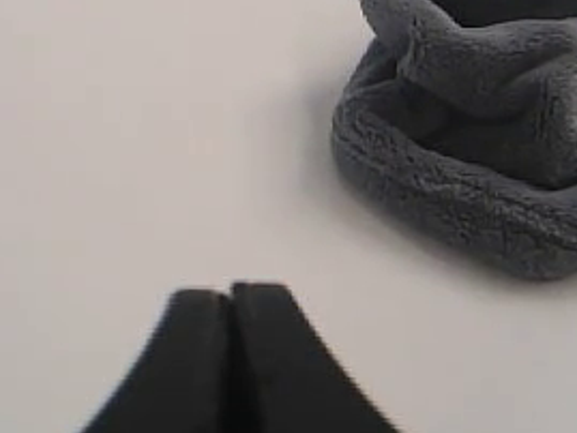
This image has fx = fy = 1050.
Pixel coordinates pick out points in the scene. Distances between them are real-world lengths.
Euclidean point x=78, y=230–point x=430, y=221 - 137 mm
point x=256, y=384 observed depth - 94 mm
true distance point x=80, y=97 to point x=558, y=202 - 228 mm
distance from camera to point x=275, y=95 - 488 mm
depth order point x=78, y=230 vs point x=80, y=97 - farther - point x=80, y=97
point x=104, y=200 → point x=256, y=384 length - 346 mm
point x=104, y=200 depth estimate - 431 mm
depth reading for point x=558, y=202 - 383 mm
